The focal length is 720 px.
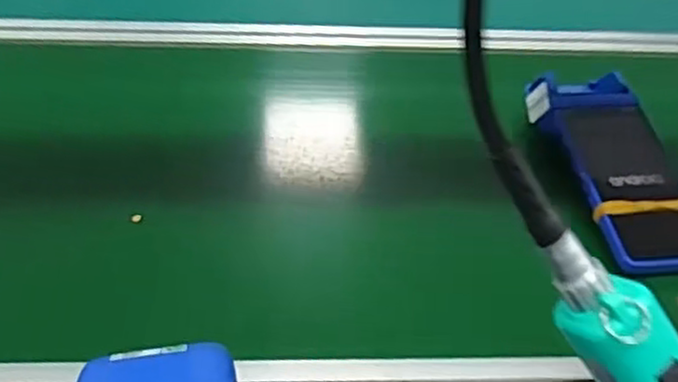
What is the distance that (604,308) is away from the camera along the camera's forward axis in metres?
0.249

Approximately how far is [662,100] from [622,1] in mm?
228

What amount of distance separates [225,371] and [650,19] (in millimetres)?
1096

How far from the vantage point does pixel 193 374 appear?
1.197 feet

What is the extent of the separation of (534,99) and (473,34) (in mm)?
457

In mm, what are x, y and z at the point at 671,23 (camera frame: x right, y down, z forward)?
(547, -276, 1204)

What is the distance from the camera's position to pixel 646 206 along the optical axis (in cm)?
55.8

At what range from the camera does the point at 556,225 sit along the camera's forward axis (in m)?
0.249

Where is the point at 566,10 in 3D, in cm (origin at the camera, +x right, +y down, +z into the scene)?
(39.3, -31.1, 125.8)

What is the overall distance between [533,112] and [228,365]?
0.402m

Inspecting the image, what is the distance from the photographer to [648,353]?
252 millimetres

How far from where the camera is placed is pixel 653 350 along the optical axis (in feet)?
0.830

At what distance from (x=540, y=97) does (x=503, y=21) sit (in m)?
0.694

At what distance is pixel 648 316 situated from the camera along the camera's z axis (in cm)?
24.7

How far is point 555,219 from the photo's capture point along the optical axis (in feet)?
0.817

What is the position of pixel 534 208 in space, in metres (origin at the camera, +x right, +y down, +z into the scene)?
(0.067, 0.006, 0.247)

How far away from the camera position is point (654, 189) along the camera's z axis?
22.52 inches
